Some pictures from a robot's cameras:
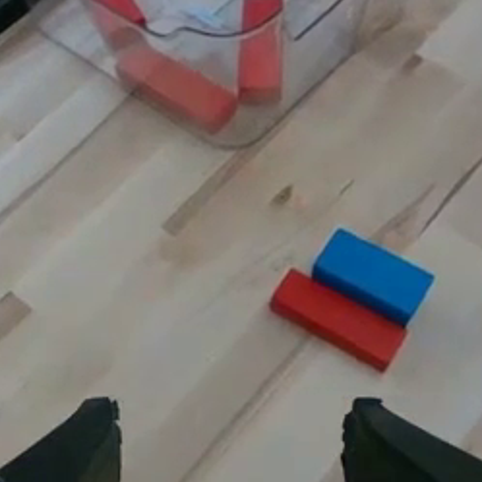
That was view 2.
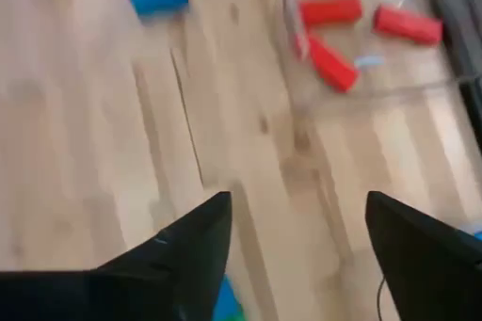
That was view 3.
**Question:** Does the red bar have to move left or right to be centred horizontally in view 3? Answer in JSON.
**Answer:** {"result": "left"}

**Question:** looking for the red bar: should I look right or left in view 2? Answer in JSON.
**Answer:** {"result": "left"}

